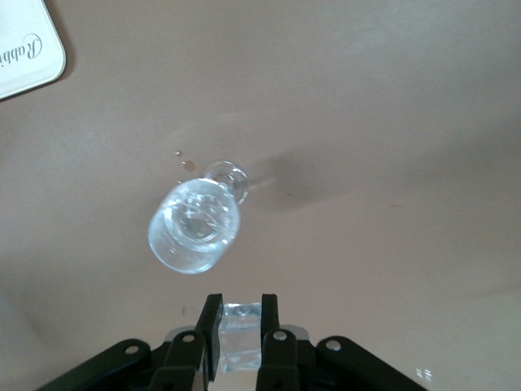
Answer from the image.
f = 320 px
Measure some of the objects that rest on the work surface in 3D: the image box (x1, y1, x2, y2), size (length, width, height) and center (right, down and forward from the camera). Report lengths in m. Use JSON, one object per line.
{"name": "clear wine glass", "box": [148, 161, 248, 274], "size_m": [0.075, 0.074, 0.183], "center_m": [-0.057, 0.010, 0.369]}

